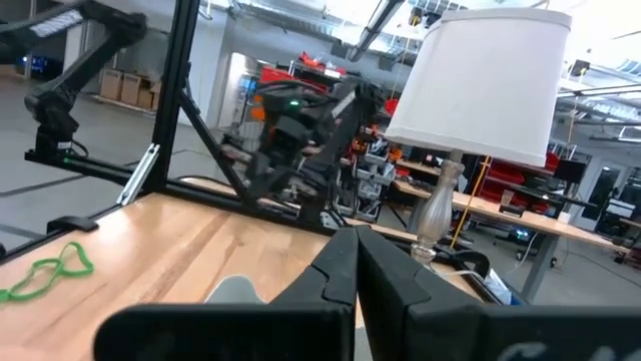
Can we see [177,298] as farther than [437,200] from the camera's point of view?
No

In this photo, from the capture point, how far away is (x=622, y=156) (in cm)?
463.3

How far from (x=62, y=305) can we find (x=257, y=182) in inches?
11.62

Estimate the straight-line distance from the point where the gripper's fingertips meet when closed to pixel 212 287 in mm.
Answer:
384

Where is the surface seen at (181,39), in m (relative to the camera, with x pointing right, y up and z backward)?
(-0.282, 0.286, -0.648)

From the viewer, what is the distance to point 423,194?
2.298 metres

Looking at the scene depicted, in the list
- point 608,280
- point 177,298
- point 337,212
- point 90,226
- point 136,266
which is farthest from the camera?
point 608,280

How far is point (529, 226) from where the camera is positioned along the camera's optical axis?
229.9cm

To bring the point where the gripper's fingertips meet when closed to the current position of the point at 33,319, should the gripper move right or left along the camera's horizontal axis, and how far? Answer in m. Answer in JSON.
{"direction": "left", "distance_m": 0.288}

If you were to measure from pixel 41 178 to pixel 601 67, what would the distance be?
5976mm

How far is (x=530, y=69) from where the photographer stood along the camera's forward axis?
1.451ft

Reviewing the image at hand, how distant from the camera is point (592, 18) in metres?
3.404

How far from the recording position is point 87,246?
1.466 feet

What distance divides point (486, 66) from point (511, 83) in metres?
0.041

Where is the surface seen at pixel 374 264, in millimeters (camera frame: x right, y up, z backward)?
(12, -19, -77)

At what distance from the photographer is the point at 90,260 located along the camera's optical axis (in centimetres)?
42.0

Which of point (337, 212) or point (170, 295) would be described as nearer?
point (170, 295)

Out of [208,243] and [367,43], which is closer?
[208,243]

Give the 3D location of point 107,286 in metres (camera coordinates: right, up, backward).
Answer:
(-0.254, -0.124, -0.381)

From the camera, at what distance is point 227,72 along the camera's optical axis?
16.341 feet

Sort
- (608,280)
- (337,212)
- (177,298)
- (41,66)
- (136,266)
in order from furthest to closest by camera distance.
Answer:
(41,66) > (608,280) > (337,212) > (136,266) > (177,298)

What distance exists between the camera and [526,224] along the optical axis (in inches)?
90.50

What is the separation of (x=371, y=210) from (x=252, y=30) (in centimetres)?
383.6

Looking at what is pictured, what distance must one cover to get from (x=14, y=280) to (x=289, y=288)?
44.5cm

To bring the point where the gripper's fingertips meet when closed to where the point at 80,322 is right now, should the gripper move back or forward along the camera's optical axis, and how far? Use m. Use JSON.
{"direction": "forward", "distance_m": 0.212}

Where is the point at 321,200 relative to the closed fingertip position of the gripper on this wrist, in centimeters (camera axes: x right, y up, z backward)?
(-1.3, -2.3, -63.1)

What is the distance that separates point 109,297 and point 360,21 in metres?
4.811
